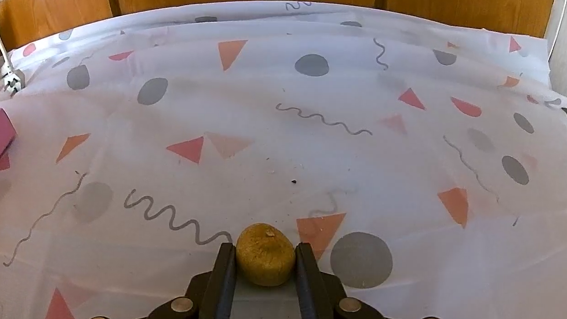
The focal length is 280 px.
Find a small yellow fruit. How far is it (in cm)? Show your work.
Position in the image: (264, 252)
Opposite edges: (265, 223), (265, 285)
Size in pixels = 285 - 223 = 62 px
True size ≈ 2.6 cm
Distance from the camera = focal length * true size / size in pixels = 280 * 2.6 / 62 = 11.7 cm
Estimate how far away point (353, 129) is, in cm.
18.0
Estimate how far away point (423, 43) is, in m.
0.28
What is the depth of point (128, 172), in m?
0.16
